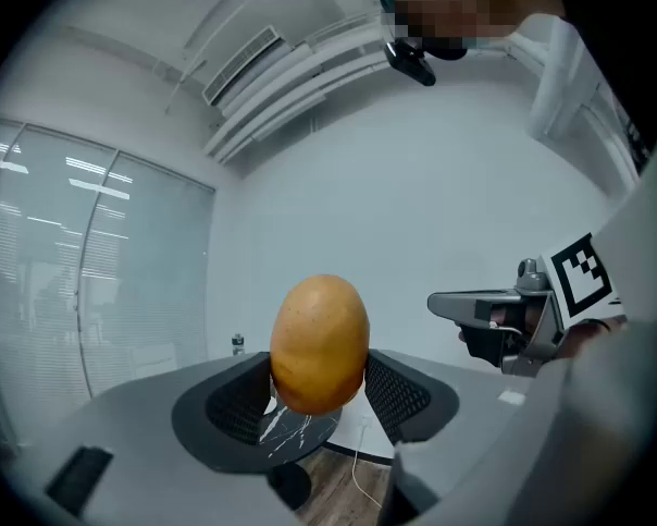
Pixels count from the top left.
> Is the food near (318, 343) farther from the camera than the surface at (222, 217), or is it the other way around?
The surface at (222, 217), by depth.
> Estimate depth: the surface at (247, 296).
Approximately 1.40 m.
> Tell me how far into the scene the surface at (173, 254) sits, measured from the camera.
1.13 m from the camera.
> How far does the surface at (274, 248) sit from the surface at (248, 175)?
About 1.25 m apart.
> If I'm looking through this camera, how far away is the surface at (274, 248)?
Close to 1.31 m.
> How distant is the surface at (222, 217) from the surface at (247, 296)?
Somewhere around 0.96 m.
